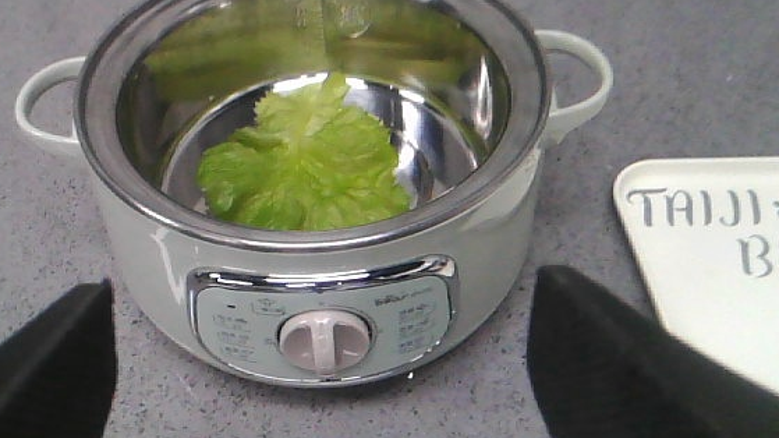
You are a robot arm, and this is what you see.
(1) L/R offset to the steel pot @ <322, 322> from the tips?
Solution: About 0.5 centimeters right.
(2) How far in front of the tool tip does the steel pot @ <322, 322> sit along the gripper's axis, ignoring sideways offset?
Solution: The steel pot @ <322, 322> is 13.5 centimeters ahead.
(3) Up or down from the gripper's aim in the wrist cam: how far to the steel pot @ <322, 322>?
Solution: Offset is 9.9 centimeters down.
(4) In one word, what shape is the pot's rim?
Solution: Round
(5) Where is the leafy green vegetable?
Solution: It is inside the pot.
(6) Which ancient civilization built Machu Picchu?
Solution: The Inca
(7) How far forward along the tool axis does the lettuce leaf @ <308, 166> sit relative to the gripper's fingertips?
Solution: Around 25.9 centimeters to go.
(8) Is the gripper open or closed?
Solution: It is open
